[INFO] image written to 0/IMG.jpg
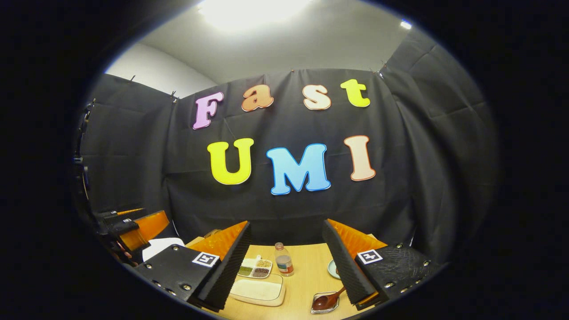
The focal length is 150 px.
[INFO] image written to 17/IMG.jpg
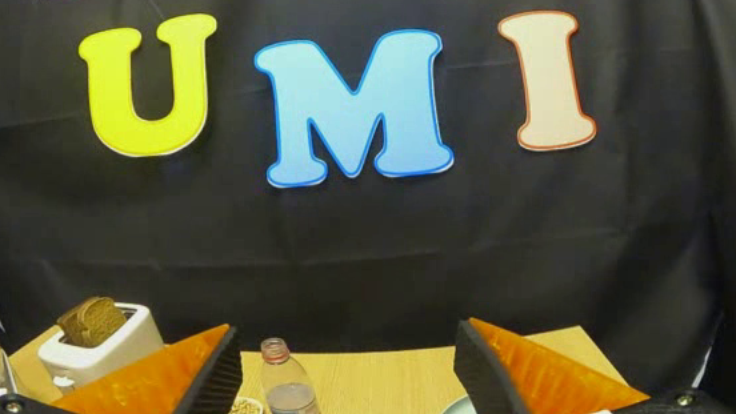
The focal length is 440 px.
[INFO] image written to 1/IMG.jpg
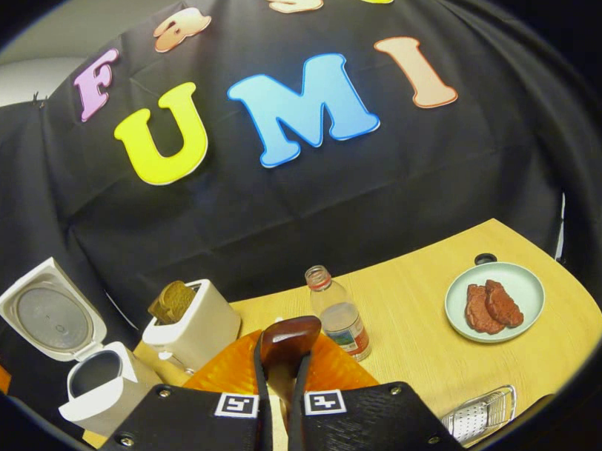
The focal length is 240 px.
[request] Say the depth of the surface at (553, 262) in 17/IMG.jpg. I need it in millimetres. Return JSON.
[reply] {"result_mm": 795}
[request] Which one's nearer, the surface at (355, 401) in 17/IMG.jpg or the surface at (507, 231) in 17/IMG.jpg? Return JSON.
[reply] {"result": "surface at (355, 401) in 17/IMG.jpg"}
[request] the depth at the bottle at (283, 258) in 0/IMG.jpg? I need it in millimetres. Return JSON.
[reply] {"result_mm": 415}
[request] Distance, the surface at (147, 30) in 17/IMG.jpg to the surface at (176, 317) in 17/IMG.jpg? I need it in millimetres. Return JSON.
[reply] {"result_mm": 712}
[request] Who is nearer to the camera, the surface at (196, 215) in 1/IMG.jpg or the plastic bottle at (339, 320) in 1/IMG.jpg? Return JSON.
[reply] {"result": "plastic bottle at (339, 320) in 1/IMG.jpg"}
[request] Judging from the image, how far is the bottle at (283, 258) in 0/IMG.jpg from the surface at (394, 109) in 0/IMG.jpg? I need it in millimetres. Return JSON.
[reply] {"result_mm": 1202}
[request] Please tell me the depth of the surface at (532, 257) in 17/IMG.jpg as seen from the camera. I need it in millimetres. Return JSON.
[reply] {"result_mm": 798}
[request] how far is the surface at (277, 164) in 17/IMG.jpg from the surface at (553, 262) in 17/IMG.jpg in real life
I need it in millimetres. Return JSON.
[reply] {"result_mm": 583}
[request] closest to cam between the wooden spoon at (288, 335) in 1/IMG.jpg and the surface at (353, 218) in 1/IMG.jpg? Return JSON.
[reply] {"result": "wooden spoon at (288, 335) in 1/IMG.jpg"}
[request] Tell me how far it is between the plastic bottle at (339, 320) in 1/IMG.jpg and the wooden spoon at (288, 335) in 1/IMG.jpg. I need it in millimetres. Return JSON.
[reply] {"result_mm": 237}
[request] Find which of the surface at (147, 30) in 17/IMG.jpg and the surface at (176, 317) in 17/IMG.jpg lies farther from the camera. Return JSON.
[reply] {"result": "surface at (176, 317) in 17/IMG.jpg"}
